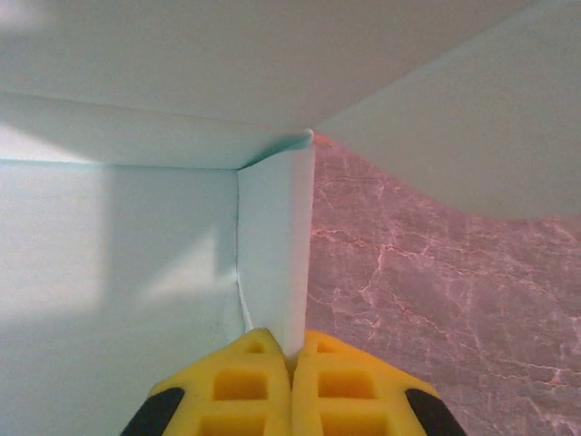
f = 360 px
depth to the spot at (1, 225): 9.9 cm
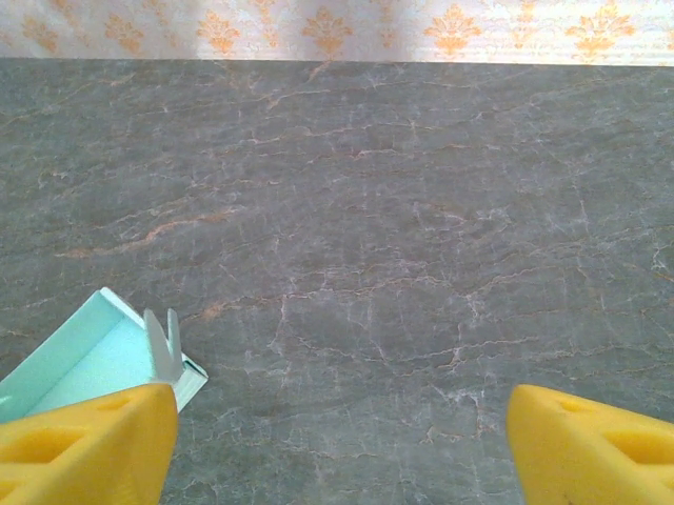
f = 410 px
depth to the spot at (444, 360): 29.2 cm
